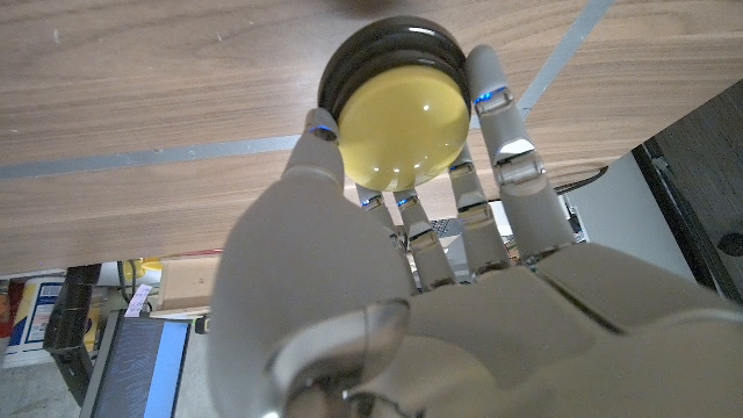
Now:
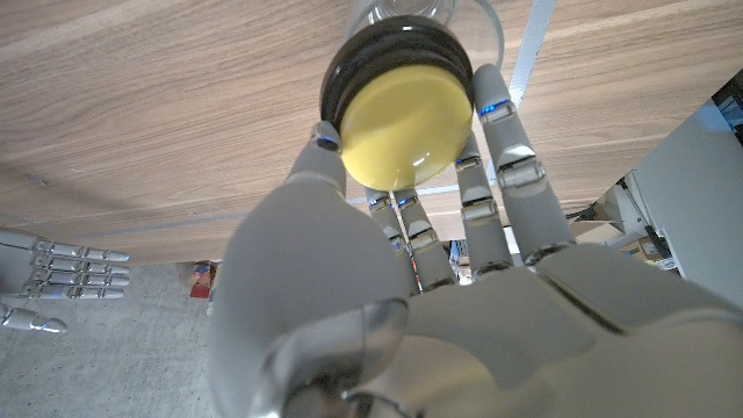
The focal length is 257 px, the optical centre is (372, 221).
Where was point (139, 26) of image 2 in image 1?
out of view
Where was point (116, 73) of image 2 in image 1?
out of view
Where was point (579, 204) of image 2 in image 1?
[593, 167]
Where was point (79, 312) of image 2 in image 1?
out of view
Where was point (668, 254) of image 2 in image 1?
[577, 229]
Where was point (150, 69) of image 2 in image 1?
out of view
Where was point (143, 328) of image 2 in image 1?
out of view
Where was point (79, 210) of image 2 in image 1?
out of view
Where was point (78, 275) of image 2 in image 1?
out of view
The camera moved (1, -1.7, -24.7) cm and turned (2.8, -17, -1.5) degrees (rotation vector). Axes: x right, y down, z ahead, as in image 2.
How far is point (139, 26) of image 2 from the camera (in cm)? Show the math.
In image 1: out of view, so can't triangulate
Depth by eye: about 23.0 cm
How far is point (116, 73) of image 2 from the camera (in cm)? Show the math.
In image 1: out of view, so can't triangulate
Depth by eye: about 27.1 cm
